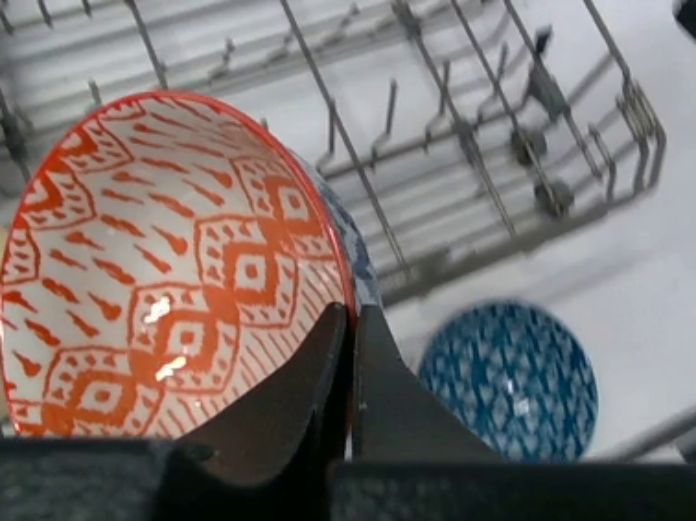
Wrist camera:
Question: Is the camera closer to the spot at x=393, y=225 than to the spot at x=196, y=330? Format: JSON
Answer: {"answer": false}

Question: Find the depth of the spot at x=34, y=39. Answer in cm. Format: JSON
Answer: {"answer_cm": 54.1}

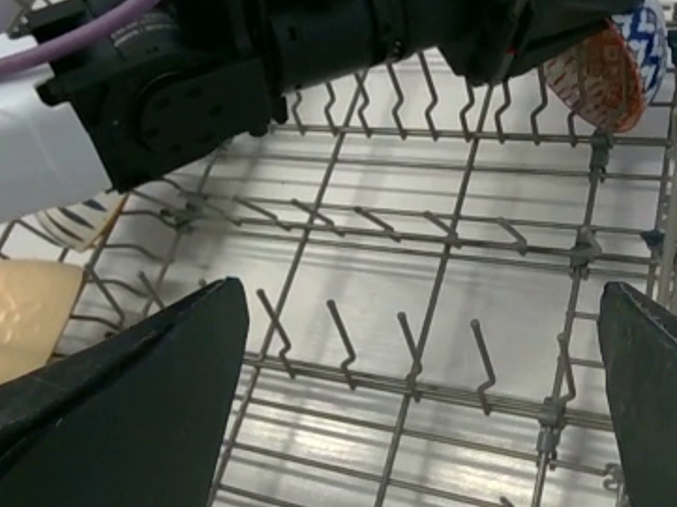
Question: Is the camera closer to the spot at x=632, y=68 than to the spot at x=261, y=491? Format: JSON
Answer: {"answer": true}

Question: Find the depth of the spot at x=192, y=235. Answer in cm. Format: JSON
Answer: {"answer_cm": 59.4}

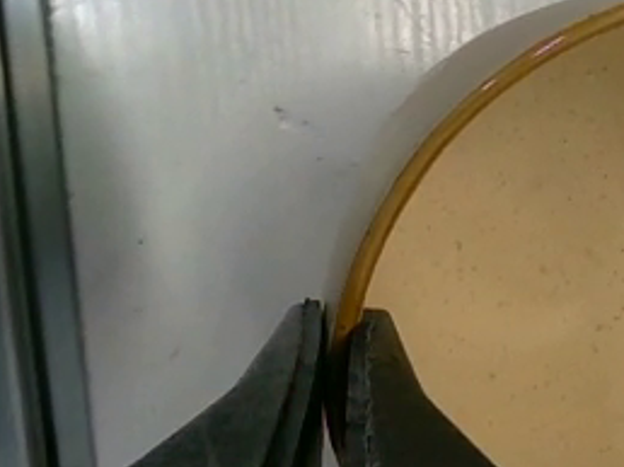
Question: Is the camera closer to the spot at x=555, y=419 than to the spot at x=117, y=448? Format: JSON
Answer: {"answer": true}

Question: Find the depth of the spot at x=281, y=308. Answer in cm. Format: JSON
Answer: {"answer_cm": 25.1}

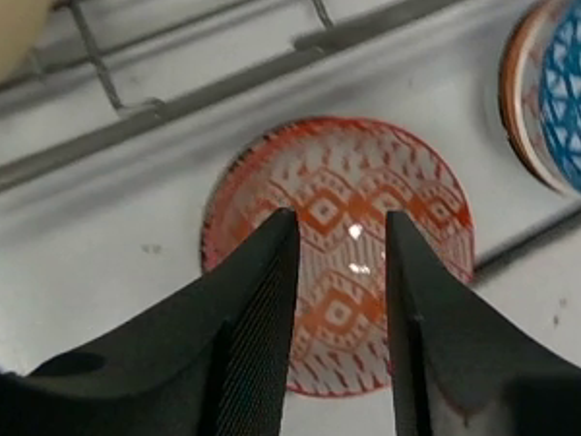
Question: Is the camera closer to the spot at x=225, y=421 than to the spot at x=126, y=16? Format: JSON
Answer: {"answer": true}

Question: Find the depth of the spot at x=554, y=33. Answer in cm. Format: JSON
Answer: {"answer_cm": 33.7}

